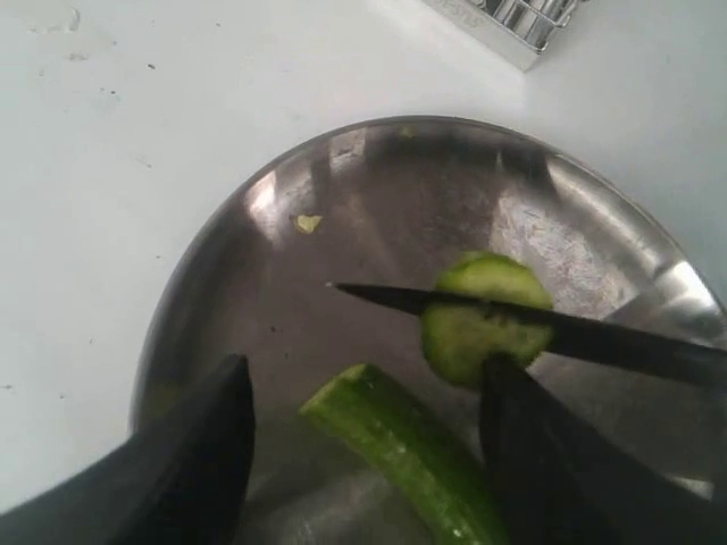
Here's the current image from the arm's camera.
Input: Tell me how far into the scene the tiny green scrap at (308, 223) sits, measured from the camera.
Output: 8.8 in.
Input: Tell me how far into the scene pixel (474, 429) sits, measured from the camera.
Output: 8.3 in.
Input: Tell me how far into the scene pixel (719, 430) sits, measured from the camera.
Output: 9.6 in.
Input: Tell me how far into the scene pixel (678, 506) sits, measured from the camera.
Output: 2.6 in.
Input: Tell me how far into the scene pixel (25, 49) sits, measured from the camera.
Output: 8.6 in.
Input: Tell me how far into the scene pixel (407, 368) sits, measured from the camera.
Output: 8.3 in.
